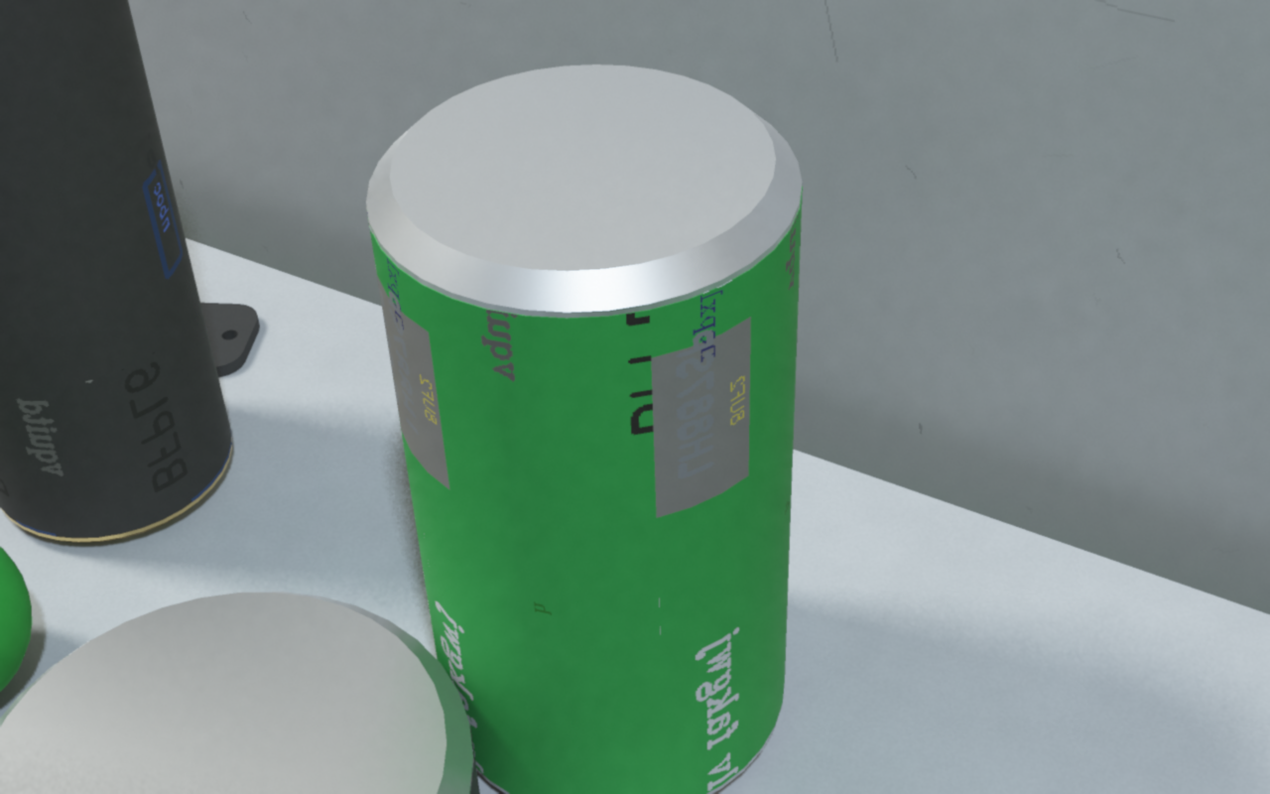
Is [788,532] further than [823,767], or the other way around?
[823,767]

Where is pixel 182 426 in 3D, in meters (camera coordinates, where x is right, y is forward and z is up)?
(-0.096, 0.364, -0.006)

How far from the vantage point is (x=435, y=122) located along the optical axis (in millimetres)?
268

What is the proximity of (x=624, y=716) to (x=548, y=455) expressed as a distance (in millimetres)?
60

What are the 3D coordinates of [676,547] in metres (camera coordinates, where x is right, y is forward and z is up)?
(0.006, 0.268, -0.023)

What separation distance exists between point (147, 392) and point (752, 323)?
0.155 m

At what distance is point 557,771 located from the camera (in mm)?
302

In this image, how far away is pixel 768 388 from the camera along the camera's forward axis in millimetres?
263

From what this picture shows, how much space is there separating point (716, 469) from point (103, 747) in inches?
4.47

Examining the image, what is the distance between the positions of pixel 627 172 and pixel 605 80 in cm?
2.8

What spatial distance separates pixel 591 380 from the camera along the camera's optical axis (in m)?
0.244

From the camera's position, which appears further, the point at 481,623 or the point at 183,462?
the point at 183,462

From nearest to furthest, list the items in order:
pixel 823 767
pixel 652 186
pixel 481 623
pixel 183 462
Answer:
pixel 652 186 < pixel 481 623 < pixel 823 767 < pixel 183 462

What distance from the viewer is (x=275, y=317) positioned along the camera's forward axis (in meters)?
0.435

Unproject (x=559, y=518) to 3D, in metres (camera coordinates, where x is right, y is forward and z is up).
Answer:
(-0.012, 0.261, -0.018)

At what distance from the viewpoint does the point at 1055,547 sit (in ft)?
1.193

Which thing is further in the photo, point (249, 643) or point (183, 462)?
point (183, 462)

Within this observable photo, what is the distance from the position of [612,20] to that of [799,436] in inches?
4.31

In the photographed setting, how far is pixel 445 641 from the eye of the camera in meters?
0.301

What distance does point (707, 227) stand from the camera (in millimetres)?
244

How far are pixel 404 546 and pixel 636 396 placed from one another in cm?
13.7

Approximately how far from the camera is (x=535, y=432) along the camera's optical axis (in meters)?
0.251

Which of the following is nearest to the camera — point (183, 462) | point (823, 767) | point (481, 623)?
point (481, 623)
